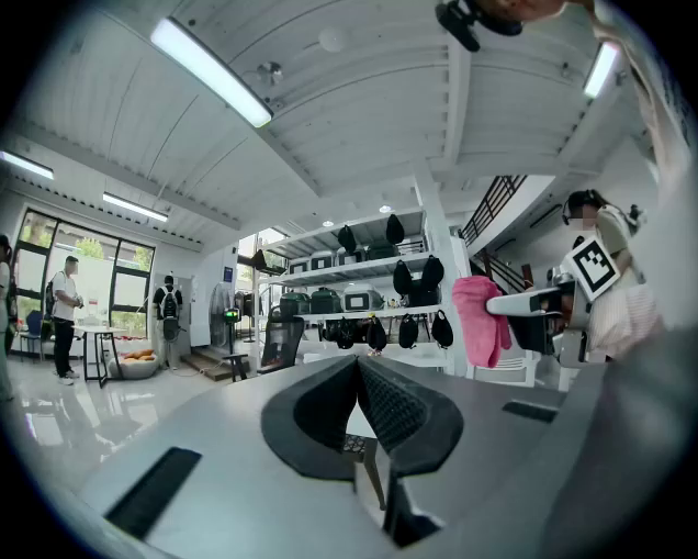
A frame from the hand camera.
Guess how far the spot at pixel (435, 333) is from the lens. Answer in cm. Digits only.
111.4

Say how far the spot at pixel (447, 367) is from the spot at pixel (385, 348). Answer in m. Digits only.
0.594

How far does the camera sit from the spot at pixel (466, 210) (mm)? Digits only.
4599

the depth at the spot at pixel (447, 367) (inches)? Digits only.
42.6

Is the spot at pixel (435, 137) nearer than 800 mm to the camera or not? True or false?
False.

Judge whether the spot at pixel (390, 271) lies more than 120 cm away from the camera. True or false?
True.

